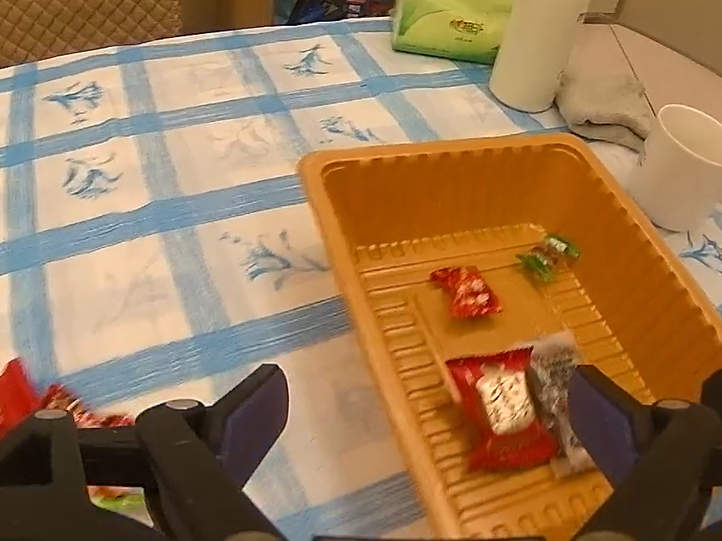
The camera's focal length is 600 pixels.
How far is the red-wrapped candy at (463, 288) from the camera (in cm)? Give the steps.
True span ≈ 3.9 cm
Edges: (450, 266), (480, 316)
Span in pixels = √((480 − 450)² + (316 − 266)²) = 58 px
Depth = focal length × true span ÷ span in pixels = 600 × 3.9 ÷ 58 = 40.3 cm
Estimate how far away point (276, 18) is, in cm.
106.7
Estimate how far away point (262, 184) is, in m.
0.44
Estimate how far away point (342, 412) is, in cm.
32.1
